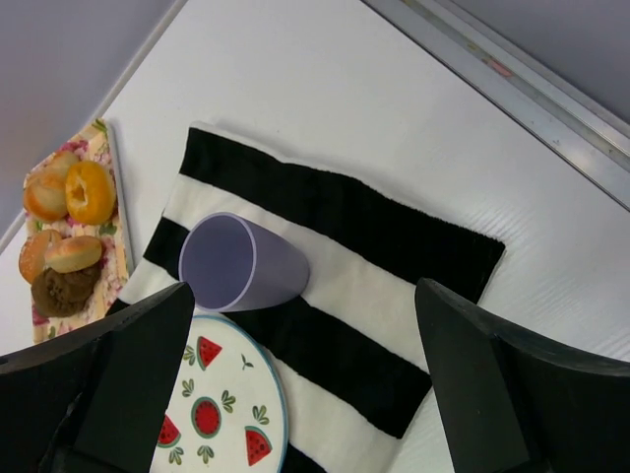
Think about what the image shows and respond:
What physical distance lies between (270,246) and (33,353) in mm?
223

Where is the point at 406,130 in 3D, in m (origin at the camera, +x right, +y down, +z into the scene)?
(0.082, -0.100, 0.357)

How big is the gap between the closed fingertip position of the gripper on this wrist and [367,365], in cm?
21.4

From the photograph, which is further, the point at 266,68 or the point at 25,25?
the point at 25,25

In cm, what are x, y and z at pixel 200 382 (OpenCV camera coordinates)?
(-12.5, 15.3, 41.4)

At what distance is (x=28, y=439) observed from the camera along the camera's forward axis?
69 millimetres

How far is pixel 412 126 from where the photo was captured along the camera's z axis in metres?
0.355

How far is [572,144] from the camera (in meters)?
0.298

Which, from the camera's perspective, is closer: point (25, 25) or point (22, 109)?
point (25, 25)

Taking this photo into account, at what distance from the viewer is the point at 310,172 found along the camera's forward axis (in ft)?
1.223

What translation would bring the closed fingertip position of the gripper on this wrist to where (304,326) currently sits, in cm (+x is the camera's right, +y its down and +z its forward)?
(-0.6, 6.2, 21.5)

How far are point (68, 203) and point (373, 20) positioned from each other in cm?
45.1

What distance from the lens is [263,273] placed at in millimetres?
292

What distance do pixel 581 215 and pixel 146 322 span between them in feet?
0.999

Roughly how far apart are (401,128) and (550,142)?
0.404 ft

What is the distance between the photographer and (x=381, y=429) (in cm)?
32.3

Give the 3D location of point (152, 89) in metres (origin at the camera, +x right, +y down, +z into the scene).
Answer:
(-0.228, -0.208, 0.534)

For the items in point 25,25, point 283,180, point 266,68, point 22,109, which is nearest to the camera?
point 283,180

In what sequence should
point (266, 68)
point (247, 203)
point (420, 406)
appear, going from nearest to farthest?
1. point (420, 406)
2. point (247, 203)
3. point (266, 68)

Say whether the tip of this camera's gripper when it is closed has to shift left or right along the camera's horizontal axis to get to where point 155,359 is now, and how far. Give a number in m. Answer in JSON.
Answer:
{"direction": "left", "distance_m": 0.044}

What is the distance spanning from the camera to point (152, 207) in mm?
498

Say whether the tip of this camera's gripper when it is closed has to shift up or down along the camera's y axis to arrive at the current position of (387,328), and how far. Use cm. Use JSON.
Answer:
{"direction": "down", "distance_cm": 5.8}

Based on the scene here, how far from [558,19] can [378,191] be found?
0.185 metres

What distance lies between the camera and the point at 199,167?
0.449 m

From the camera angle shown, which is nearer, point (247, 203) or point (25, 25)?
point (247, 203)

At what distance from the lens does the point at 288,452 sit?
35.4cm

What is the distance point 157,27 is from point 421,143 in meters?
0.437
